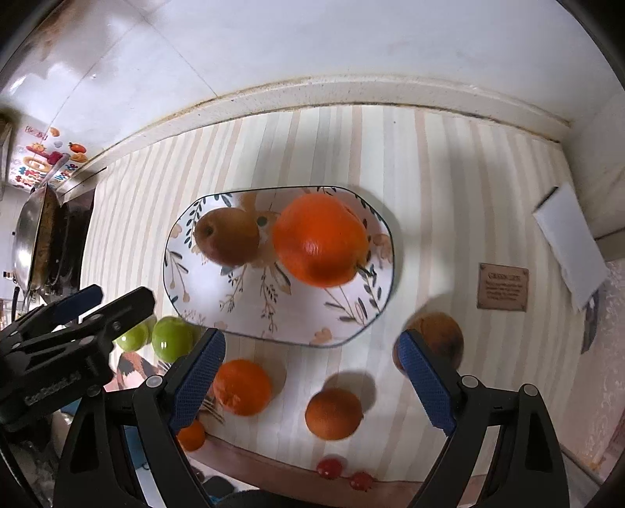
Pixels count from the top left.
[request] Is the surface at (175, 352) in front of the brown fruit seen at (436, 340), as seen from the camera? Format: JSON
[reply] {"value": false}
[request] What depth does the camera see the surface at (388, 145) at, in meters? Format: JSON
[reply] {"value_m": 0.256}
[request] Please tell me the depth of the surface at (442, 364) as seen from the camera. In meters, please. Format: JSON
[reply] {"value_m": 0.078}
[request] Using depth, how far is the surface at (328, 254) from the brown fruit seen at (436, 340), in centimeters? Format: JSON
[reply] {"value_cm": 11.0}
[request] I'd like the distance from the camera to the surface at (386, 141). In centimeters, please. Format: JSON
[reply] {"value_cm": 25.7}
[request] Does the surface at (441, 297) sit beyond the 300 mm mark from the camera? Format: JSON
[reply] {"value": false}
